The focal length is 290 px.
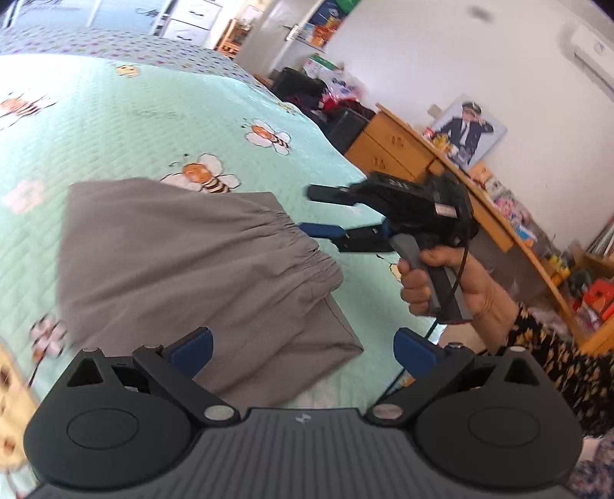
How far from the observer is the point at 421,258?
28.8 centimetres

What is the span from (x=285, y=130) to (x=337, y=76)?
166.2cm

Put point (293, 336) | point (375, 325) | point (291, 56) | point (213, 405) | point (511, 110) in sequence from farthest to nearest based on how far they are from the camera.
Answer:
1. point (291, 56)
2. point (511, 110)
3. point (375, 325)
4. point (293, 336)
5. point (213, 405)

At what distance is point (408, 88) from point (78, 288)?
7.460 feet

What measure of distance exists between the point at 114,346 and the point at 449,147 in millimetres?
1932

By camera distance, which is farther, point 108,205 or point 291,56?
point 291,56

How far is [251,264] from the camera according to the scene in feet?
0.866

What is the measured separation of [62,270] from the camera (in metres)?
0.167

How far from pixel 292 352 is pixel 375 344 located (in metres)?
0.133

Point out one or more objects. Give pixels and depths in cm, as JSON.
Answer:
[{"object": "gathered waistband", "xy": [307, 246], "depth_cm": 33.7}, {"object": "green bedspread", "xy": [115, 115], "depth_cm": 36.5}, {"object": "wooden dresser", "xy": [422, 154], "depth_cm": 128.8}]

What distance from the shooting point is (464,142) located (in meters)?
1.574

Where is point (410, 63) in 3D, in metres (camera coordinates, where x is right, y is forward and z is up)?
(0.839, 1.692, 1.515)

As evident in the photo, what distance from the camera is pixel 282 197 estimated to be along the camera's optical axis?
0.468 metres

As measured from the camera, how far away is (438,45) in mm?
1525

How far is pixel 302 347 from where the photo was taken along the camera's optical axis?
10.25 inches

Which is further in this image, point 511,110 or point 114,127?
point 511,110

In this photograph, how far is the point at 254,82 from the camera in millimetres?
1041

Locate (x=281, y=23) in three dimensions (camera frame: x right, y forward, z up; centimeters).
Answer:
(-19.9, 211.1, 236.6)
